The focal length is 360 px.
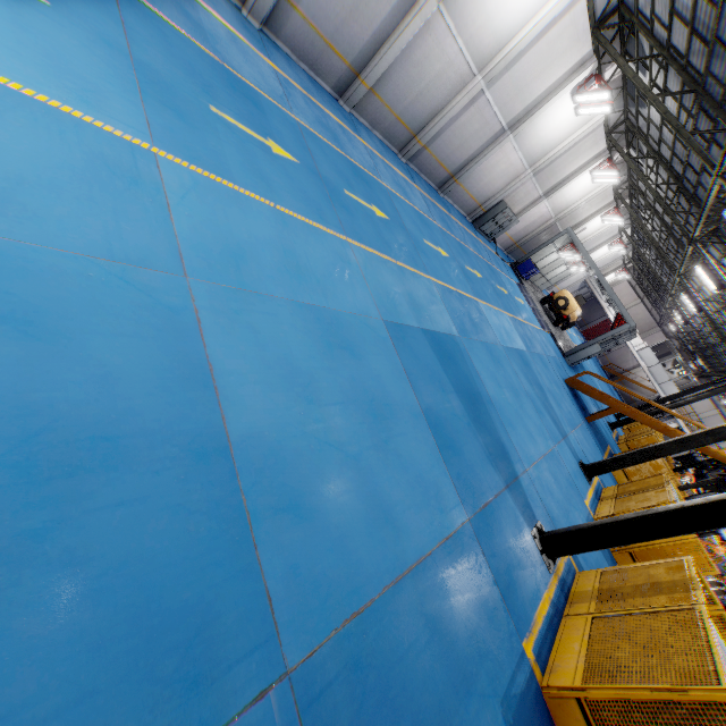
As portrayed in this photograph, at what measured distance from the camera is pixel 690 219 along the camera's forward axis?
20109mm

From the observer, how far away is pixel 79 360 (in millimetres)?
2965

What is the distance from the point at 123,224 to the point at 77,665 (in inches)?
150

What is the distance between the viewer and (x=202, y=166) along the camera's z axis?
5.39 metres

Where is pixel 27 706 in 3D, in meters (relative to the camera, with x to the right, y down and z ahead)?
(-1.83, 1.87, 1.98)

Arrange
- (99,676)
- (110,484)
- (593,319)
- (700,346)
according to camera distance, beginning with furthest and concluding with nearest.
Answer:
(593,319), (700,346), (110,484), (99,676)

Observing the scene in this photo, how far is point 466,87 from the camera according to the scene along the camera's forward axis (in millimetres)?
14328

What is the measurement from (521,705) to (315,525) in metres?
4.08

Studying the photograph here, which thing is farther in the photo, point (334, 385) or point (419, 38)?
point (419, 38)

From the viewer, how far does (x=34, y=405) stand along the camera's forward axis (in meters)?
2.61

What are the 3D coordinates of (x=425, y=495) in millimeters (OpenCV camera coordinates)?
(974, 2044, 5613)

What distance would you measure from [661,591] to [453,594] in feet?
15.3

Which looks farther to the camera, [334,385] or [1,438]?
[334,385]

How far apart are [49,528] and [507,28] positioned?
18.2 metres

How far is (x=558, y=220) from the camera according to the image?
1086 inches

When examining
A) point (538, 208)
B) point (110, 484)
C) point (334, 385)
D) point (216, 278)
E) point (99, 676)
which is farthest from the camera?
point (538, 208)

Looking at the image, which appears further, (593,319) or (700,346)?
(593,319)

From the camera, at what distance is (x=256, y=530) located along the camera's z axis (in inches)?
133

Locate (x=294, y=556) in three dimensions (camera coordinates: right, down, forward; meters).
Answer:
(-0.67, 1.88, 3.53)

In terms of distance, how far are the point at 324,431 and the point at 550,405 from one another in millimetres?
13349

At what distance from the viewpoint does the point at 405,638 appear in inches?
159

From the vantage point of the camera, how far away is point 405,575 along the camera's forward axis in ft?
14.8

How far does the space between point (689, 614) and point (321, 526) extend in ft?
20.8
